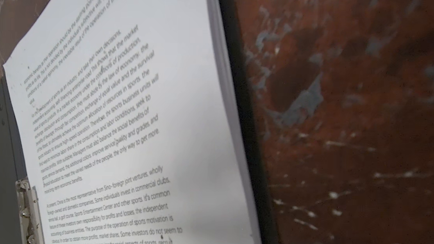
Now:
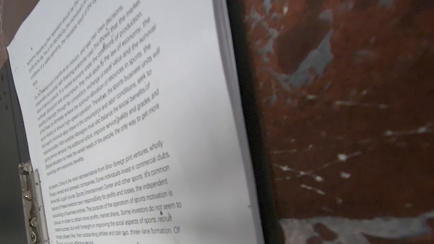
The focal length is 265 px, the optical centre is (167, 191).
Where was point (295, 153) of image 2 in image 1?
[288, 188]
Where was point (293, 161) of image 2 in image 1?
[286, 196]
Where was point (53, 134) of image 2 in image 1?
[51, 153]
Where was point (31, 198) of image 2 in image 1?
[28, 215]
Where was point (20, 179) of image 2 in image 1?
[17, 196]
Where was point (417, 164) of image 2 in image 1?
[405, 207]
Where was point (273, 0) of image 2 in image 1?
[265, 40]
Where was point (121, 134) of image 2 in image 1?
[117, 158]
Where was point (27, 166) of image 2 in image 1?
[24, 184]
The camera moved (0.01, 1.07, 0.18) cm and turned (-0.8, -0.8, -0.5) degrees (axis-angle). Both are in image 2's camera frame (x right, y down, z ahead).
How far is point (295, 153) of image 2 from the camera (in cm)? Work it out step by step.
In image 1: (288, 188)
Lens distortion: small
Corrected for the turn = (288, 188) rotated by (0.8, 0.8, 0.5) degrees = (293, 185)
Disparity in y = 185 - 153 = 32 px
Pixels from centre = 185 - 191 = -6 px
Depth = (focal length * move down - pixels from centre * move ahead) / disparity = (265 * 1.07 - (-6) * 0.18) / 32 = (283.55 - (-1.08)) / 32 = 284.63 / 32 = 8.9 cm
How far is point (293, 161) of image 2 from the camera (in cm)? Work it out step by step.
In image 1: (286, 196)
Lens distortion: small
Corrected for the turn = (286, 196) rotated by (0.8, 0.8, 0.5) degrees = (290, 193)
Disparity in y = 193 - 161 = 32 px
Pixels from centre = 193 - 191 = 2 px
Depth = (focal length * move down - pixels from centre * move ahead) / disparity = (265 * 1.07 - 2 * 0.18) / 32 = (283.55 - 0.36) / 32 = 283.19 / 32 = 8.8 cm
